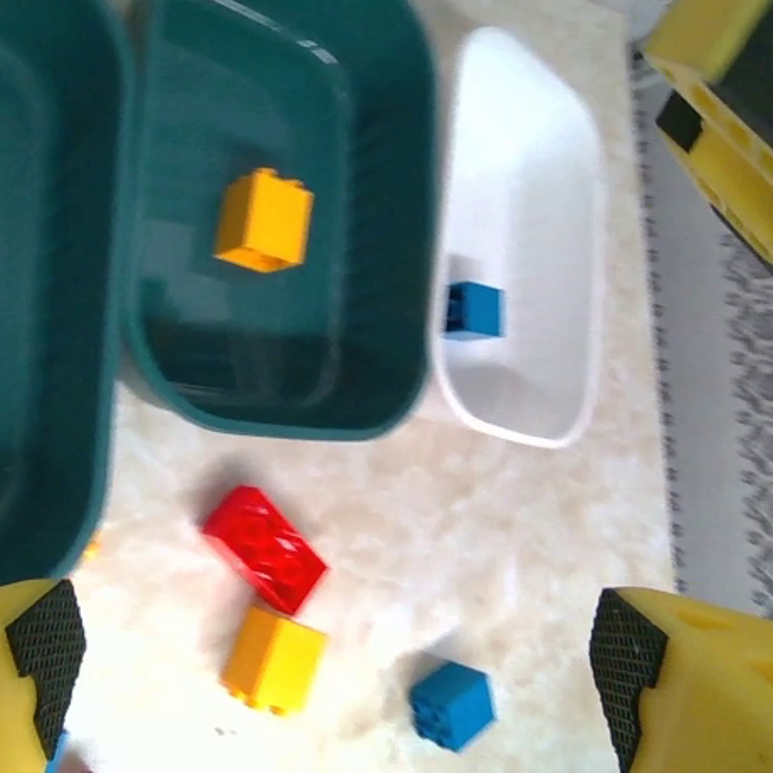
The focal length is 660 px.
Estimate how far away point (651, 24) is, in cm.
65.5
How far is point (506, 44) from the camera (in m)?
0.405
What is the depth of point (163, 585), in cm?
31.4
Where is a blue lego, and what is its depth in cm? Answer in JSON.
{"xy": [452, 698], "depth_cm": 39.0}
